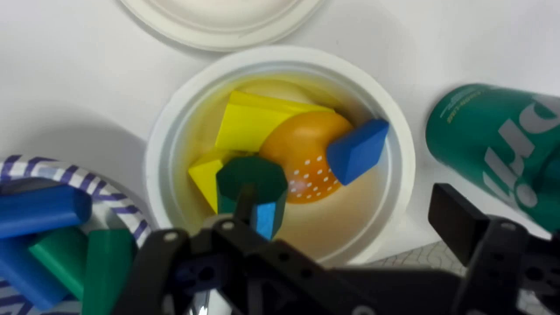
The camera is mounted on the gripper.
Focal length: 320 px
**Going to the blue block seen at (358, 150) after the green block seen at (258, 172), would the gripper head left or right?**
right

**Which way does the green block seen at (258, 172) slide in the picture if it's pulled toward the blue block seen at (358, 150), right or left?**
right

